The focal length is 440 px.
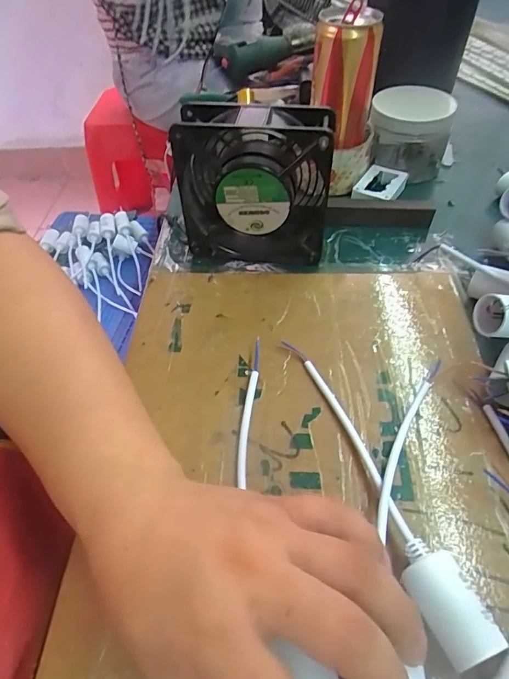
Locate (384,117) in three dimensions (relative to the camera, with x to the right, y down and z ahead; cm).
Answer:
(12.6, -21.4, 42.1)

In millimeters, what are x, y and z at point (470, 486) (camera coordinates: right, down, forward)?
(127, 86, 256)

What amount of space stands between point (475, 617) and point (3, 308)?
0.930 ft

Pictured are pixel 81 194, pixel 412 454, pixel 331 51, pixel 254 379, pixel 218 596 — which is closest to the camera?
pixel 218 596

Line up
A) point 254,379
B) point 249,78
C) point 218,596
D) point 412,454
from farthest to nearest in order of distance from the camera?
point 249,78 > point 254,379 > point 412,454 > point 218,596

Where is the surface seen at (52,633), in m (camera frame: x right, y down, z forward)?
(-0.102, 0.149, 0.220)

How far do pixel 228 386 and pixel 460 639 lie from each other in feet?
0.615

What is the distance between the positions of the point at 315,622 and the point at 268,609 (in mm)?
17

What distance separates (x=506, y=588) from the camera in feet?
0.728

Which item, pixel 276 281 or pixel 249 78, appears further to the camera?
pixel 249 78

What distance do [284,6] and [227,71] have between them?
7.15 inches

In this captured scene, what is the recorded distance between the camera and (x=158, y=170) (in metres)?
1.259

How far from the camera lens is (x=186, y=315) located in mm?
354

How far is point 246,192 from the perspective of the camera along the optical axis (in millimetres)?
341

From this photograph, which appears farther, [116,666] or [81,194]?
[81,194]

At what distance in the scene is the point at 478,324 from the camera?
29.5cm

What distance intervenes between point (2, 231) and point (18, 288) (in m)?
0.042

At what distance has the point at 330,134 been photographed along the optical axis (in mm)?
297

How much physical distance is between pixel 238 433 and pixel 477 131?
1.611ft

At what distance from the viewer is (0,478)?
0.837ft

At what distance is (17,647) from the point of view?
0.216m

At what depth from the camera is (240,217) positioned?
363 millimetres

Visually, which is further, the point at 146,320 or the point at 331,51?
the point at 331,51
